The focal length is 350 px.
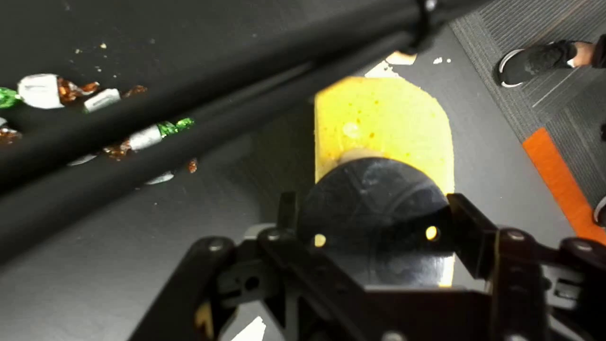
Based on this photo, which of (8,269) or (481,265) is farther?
(8,269)

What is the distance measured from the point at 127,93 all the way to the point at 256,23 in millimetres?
105

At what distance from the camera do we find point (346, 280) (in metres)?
0.090

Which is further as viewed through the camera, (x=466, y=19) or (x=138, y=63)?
(x=466, y=19)

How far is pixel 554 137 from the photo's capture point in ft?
4.183

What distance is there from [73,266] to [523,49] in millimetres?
1392

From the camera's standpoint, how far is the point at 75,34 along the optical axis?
0.754ft

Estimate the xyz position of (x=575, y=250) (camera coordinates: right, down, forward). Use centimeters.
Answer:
(8.6, 2.5, 11.1)

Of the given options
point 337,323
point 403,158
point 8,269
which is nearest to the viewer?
point 337,323

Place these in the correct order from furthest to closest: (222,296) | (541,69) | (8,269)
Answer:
(541,69)
(8,269)
(222,296)

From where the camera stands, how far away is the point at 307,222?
5.63 inches

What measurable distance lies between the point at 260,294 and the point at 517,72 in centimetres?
131.7

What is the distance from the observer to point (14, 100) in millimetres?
223

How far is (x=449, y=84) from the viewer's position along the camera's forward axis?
30.0cm

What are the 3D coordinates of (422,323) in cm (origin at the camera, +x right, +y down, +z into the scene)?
(2.8, 3.7, 8.3)

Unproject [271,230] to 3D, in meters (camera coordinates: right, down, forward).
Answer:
(-0.012, 0.021, 0.121)

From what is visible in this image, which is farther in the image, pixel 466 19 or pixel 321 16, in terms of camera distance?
pixel 466 19

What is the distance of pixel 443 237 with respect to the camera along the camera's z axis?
14.5 centimetres

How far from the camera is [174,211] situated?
0.831 ft

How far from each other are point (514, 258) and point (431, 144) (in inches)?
2.90

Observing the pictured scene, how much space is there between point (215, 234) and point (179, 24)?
15.3cm

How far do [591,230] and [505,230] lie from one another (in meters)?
1.620

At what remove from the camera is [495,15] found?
3.853ft
